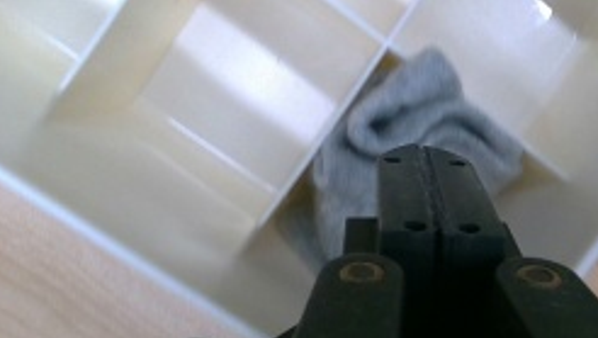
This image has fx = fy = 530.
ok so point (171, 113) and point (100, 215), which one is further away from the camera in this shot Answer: Point (171, 113).
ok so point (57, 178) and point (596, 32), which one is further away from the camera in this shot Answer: Point (596, 32).
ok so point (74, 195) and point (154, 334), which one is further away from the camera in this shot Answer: Point (154, 334).
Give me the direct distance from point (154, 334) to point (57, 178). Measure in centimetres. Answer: Roughly 9.8 cm.
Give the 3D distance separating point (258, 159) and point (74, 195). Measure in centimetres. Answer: Roughly 7.4 cm.
